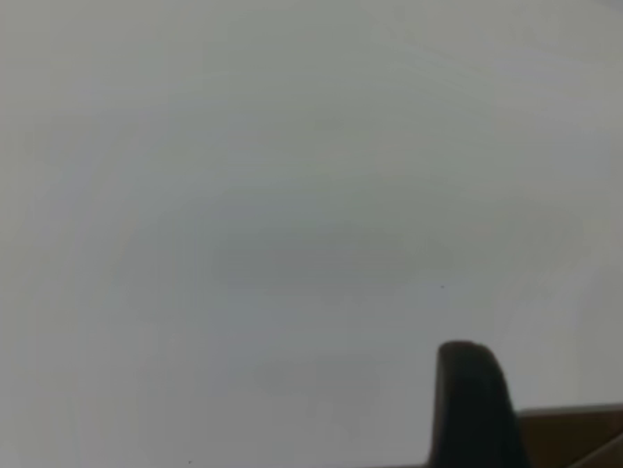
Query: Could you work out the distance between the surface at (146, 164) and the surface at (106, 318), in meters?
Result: ~0.101 meters
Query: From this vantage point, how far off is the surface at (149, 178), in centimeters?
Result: That's 52.6 centimeters.
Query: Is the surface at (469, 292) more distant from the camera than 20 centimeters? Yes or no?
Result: Yes.
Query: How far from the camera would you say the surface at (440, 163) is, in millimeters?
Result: It's 526 millimeters away.
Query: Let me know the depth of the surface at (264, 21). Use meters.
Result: I'd estimate 0.572 meters.
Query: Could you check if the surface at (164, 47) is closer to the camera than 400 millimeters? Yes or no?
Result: No.
